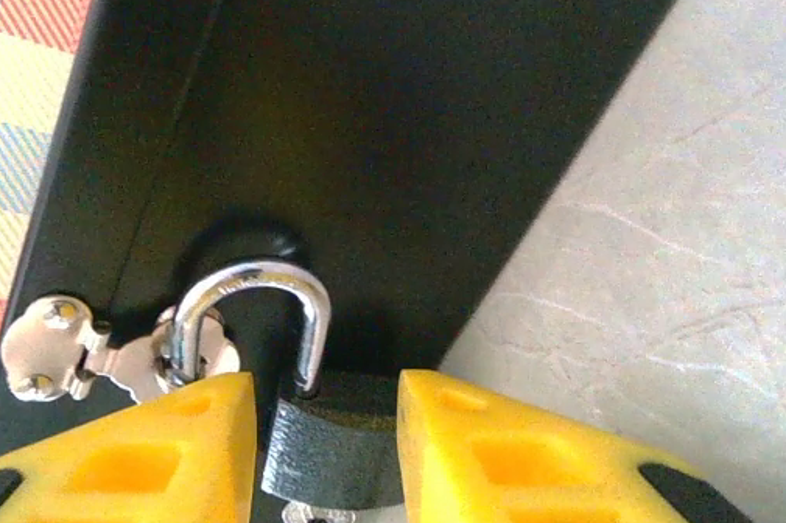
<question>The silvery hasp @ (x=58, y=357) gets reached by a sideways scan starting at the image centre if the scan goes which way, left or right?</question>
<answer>left</answer>
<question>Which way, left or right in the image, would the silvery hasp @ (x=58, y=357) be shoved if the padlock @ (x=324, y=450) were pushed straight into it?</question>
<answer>left</answer>
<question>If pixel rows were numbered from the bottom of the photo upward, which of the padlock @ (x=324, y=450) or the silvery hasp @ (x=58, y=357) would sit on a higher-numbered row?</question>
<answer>the silvery hasp</answer>
